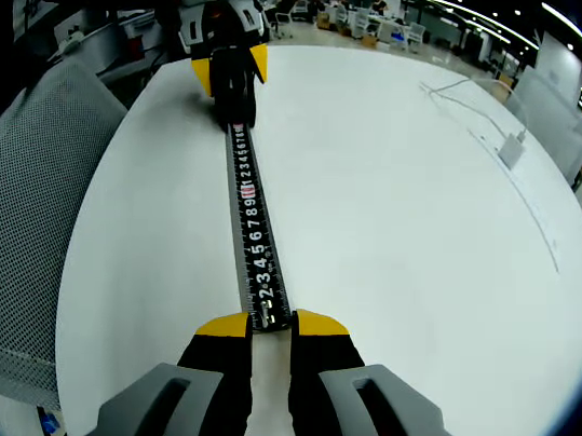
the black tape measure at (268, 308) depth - 122 millimetres
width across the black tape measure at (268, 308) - 26 millimetres
